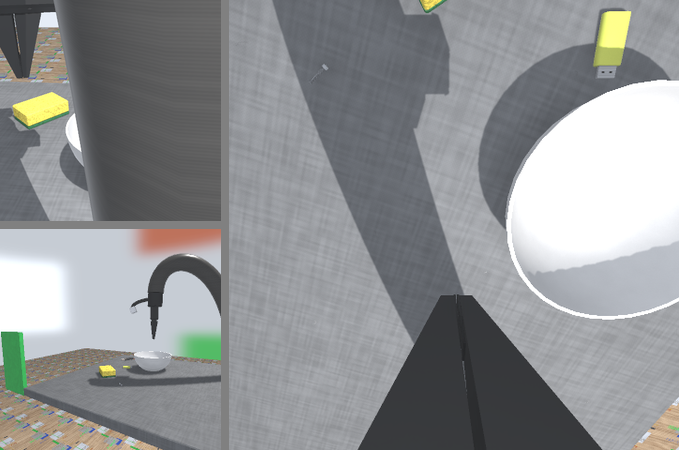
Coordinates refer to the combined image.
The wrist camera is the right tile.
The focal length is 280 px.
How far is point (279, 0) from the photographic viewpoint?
211mm

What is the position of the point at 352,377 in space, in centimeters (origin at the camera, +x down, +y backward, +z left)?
(19.5, -34.7, 13.0)

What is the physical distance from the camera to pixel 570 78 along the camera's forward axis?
0.245m

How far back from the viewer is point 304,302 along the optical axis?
0.306 meters

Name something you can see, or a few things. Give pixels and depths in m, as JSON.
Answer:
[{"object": "bowl", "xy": [626, 201], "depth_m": 0.280}, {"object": "plug", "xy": [611, 43], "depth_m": 0.230}]

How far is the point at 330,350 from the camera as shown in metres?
0.331

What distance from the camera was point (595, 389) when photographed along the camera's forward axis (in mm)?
370

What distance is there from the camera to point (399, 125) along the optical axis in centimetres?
24.9

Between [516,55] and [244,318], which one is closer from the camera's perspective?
[516,55]

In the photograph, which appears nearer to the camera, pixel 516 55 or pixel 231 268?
pixel 516 55

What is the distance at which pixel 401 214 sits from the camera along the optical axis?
10.91 inches

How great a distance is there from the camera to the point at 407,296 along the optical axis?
310 millimetres

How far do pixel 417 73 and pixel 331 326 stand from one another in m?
0.285

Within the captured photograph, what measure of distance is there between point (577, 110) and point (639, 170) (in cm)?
12.3

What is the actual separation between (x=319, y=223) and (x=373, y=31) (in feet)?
0.592

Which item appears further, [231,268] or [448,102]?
[231,268]

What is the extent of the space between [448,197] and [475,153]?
0.048m

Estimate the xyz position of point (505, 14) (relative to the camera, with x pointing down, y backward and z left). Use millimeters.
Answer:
(-167, -226, -40)
